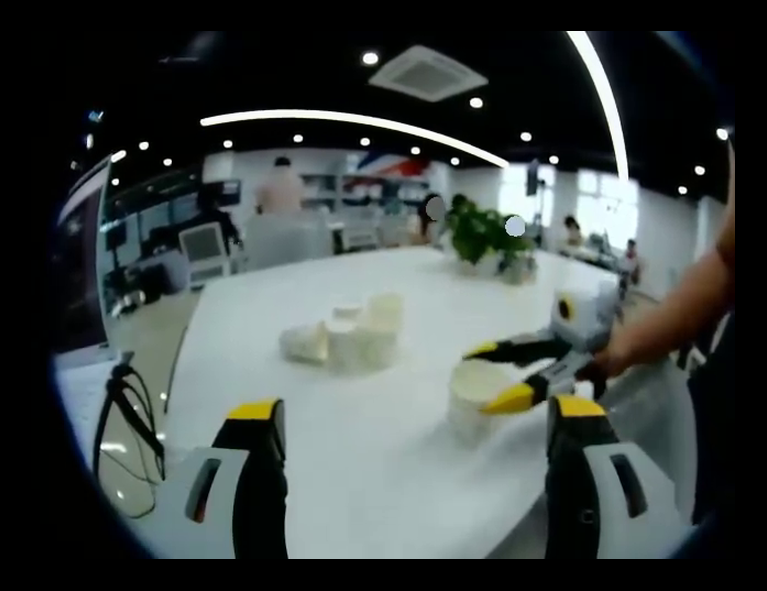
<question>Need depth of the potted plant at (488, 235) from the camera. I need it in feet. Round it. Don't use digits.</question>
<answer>three feet</answer>
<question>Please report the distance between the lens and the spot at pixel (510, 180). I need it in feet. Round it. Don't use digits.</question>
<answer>sixteen feet</answer>
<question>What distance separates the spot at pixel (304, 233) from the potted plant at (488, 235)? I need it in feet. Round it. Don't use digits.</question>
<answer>three feet</answer>
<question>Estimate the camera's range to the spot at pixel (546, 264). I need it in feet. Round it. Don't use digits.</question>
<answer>four feet</answer>
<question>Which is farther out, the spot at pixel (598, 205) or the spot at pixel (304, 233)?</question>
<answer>the spot at pixel (598, 205)</answer>
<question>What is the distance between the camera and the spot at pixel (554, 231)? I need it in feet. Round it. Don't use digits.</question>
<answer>fifteen feet</answer>
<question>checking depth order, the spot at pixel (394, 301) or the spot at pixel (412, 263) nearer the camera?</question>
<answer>the spot at pixel (394, 301)</answer>
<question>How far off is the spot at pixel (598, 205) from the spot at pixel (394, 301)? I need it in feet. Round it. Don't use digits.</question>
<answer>eighteen feet</answer>
